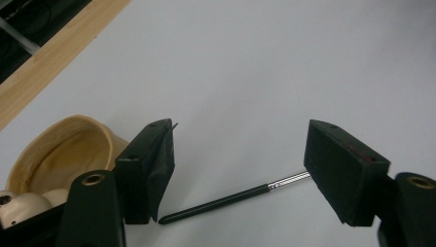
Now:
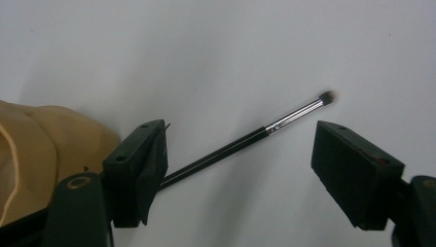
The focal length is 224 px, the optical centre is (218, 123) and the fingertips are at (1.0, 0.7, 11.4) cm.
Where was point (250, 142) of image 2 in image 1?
[254, 194]
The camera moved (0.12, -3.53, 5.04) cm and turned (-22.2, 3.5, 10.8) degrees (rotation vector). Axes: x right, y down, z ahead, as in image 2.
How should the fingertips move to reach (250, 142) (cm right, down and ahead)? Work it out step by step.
Match in image 1: (254, 194)
Lens distortion: small
Corrected for the turn = (254, 194) rotated by (22.2, -3.5, -10.8) degrees = (243, 99)
Parallax in y = 99 - 142 = -43 px
Pixels from centre = 99 - 123 = -24 px
Depth = (focal length * move down - pixels from centre * move ahead) / parallax = (224 * (-3.53) - (-24) * 5.04) / (-43) = (-790.72 - (-120.96)) / (-43) = -669.76 / (-43) = 15.6 cm
Right of the camera = (x - centre x) * depth / focal length = (250 - 218) * 15.6 / 224 = 2.2 cm
Down from the camera = (y - centre y) * depth / focal length = (142 - 123) * 15.6 / 224 = 1.3 cm
Offset = (right, down, depth) - fingertips = (2.2, 1.3, 15.6) - (1.0, 0.7, 11.4) = (1.2, 0.6, 4.2) cm
Would closing now pinch that exact spot? no
